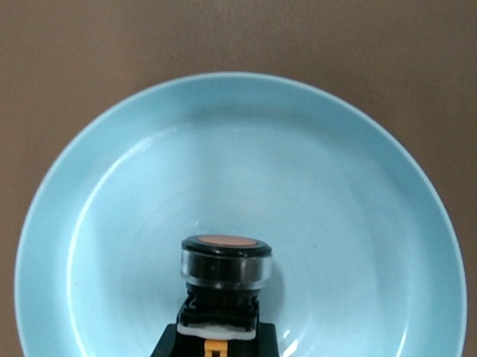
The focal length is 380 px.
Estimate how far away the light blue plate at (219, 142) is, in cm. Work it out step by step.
Real size ≈ 17.8 cm
Edges: (27, 215), (461, 260)
Size in the image = sqrt((461 - 27)^2 + (260 - 215)^2) = 436 px
Depth = focal length * real size / size in the image = 380 * 17.8 / 436 = 15.5 cm
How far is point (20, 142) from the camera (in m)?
0.185
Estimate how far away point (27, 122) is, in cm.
18.3
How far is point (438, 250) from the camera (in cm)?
14.9
